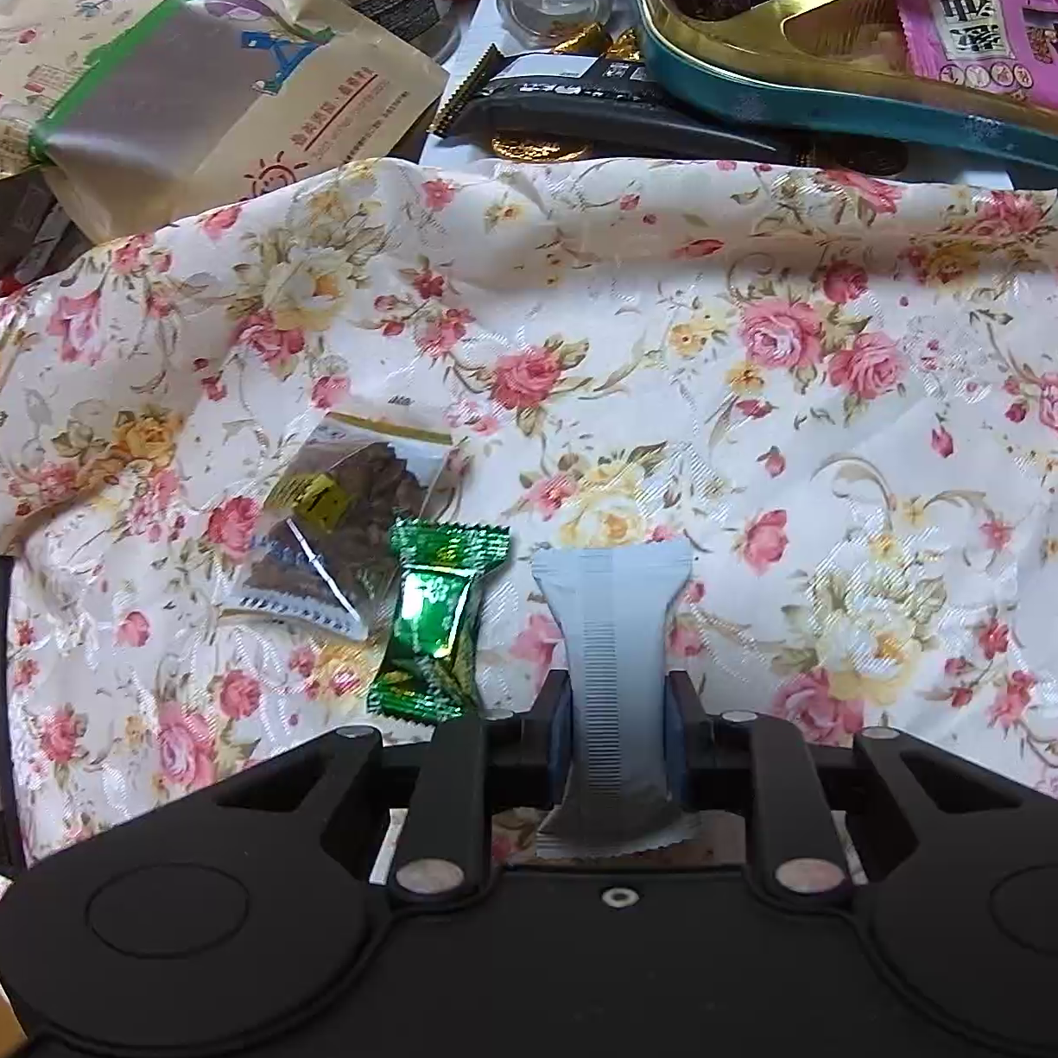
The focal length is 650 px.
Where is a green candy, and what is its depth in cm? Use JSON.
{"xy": [427, 681], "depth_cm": 16.4}
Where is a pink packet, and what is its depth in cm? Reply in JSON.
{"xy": [969, 49], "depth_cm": 16.4}
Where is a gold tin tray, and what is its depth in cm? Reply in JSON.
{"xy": [811, 37], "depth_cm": 16.2}
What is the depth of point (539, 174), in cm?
16.1
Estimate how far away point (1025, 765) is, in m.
0.156
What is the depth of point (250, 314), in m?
0.173
